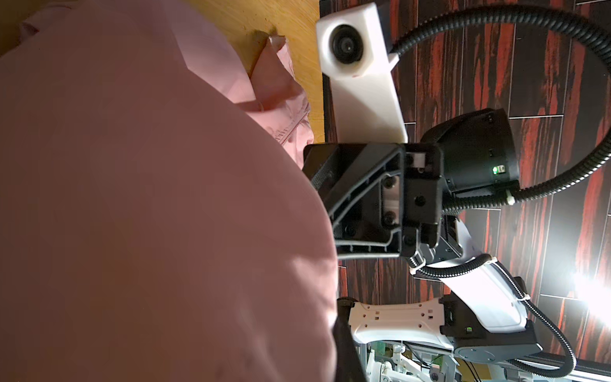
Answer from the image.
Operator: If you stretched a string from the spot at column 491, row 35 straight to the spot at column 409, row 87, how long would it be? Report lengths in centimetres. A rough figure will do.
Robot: Measured in 3D, the distance from the spot at column 491, row 35 to the spot at column 409, row 87 is 21 cm.
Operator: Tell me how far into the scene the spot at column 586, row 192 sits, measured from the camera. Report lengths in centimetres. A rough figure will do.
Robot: The camera is separated from the spot at column 586, row 192 by 59 cm.
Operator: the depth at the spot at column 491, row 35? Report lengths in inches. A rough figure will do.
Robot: The estimated depth of the spot at column 491, row 35 from the camera is 24 in.
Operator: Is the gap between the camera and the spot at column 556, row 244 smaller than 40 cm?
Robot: no
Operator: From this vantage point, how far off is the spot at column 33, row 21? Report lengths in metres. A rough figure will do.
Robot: Measured from the camera, the spot at column 33, row 21 is 0.19 m away.
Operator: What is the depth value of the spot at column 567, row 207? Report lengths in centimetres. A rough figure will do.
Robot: In camera coordinates, the spot at column 567, row 207 has a depth of 62 cm.
